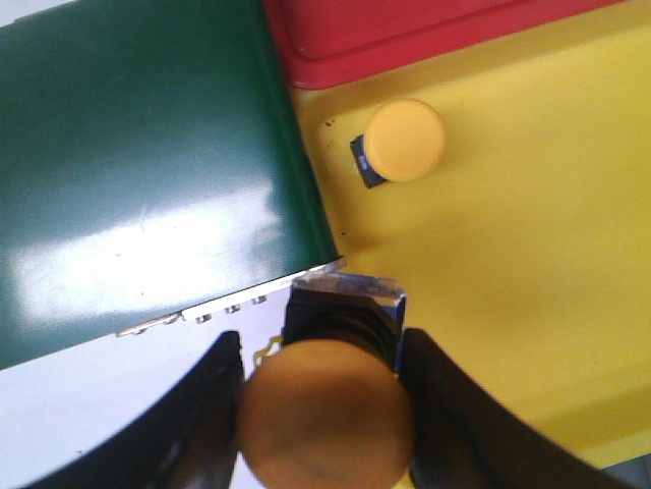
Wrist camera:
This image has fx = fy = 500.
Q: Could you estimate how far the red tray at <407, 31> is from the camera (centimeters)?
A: ~30.2 centimeters
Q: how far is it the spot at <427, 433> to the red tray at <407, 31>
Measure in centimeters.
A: ~26.3 centimeters
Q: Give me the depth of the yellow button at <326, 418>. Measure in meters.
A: ~0.092 meters
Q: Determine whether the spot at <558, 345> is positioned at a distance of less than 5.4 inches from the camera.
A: Nope
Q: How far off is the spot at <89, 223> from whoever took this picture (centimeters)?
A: ~23.9 centimeters
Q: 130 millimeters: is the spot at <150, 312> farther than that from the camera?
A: Yep
